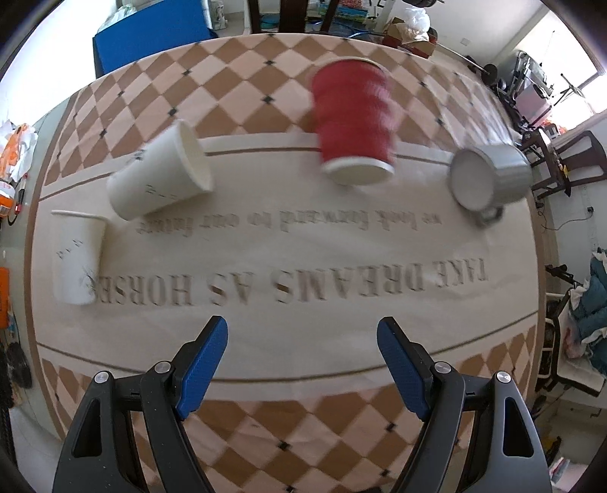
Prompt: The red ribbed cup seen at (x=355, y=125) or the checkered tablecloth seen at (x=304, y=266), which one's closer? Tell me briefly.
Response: The red ribbed cup is in front.

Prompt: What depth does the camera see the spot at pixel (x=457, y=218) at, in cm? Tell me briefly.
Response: It's 24.2 cm away.

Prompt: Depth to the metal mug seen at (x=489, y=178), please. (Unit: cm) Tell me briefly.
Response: Looks like 17.5 cm.

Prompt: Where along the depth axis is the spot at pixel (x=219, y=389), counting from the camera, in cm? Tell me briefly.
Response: Roughly 19.4 cm from the viewpoint.

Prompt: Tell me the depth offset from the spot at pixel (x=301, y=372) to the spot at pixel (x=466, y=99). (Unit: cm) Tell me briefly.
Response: by 7.7 cm

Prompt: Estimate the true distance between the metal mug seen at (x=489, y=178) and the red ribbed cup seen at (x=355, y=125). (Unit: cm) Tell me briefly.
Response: 15.5 cm or so.

